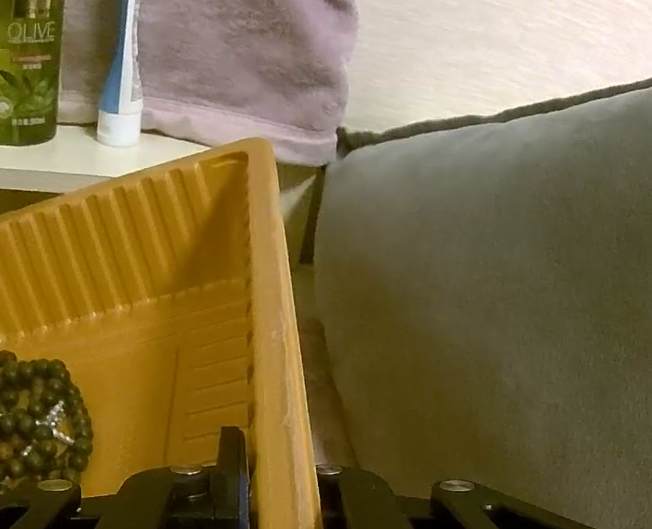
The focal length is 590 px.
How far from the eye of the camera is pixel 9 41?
29.1 centimetres

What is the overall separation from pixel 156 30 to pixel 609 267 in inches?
11.70

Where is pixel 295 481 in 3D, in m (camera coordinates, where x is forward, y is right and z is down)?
(0.098, -0.005, 0.037)

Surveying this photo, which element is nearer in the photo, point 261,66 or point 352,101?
point 261,66

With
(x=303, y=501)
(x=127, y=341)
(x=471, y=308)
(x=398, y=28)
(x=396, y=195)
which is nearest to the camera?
(x=303, y=501)

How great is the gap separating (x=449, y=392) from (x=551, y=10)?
0.36m

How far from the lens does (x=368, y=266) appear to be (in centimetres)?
29.6

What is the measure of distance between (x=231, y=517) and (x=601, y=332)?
5.66 inches

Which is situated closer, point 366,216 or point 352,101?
point 366,216

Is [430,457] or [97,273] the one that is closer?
[430,457]

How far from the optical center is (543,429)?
0.19 meters

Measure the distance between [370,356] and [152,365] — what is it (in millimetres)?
102

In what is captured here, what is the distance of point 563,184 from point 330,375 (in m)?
0.18

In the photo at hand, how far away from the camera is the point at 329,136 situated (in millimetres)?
406

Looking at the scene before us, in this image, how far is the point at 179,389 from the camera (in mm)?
224

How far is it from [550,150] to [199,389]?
0.17 meters

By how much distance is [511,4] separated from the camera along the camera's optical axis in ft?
1.40

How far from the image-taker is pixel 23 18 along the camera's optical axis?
288 millimetres

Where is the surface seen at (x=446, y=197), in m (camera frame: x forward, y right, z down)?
(0.264, 0.055, -0.030)

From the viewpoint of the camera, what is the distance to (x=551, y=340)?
0.20 metres

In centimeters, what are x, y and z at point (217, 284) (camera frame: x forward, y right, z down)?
(28.6, -5.3, 1.0)

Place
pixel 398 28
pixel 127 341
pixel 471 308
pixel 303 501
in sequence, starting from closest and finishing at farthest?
pixel 303 501 → pixel 471 308 → pixel 127 341 → pixel 398 28

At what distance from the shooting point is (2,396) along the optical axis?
0.762ft
